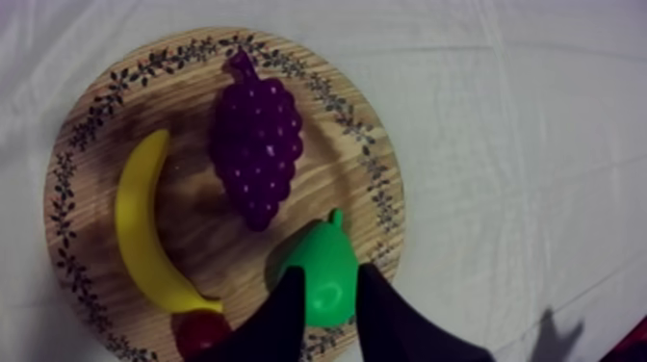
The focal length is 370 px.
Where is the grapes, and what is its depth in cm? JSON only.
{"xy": [255, 145], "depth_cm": 26.7}
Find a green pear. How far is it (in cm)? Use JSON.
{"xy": [323, 273], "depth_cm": 27.2}
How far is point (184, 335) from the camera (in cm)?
27.8
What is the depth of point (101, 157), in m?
0.281
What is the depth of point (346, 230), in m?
0.332
